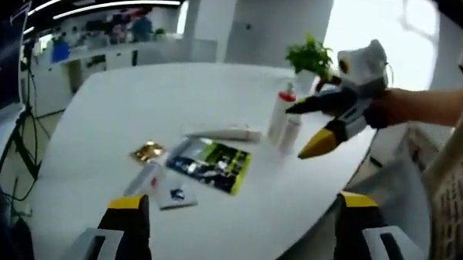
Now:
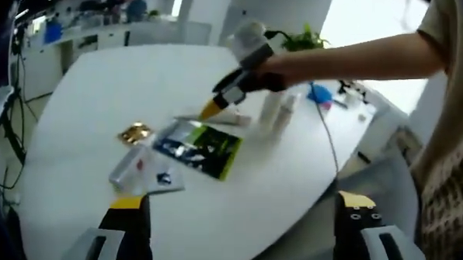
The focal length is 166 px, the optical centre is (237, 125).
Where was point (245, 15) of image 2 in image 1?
[250, 30]
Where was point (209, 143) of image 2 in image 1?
[220, 159]
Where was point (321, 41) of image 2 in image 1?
[324, 50]
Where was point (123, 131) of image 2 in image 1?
[136, 150]
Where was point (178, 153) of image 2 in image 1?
[190, 170]
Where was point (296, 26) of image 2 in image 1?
[299, 36]
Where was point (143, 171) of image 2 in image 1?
[157, 187]
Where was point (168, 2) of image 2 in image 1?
[172, 20]
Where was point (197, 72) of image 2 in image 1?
[206, 90]
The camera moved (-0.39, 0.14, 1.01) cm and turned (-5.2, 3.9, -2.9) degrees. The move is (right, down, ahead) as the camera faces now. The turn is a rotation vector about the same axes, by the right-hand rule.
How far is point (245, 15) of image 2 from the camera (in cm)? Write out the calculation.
In image 1: (250, 30)
Lens distortion: too large to triangulate
Depth ≈ 271.2 cm
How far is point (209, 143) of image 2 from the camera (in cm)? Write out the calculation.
In image 1: (220, 159)
Lens distortion: small
With the camera's turn undone = (220, 159) rotated by (5.2, -3.9, 2.9) degrees = (207, 143)
Disparity in x = 207 − 209 = -2 px, too small to triangulate
Depth ≈ 32.3 cm
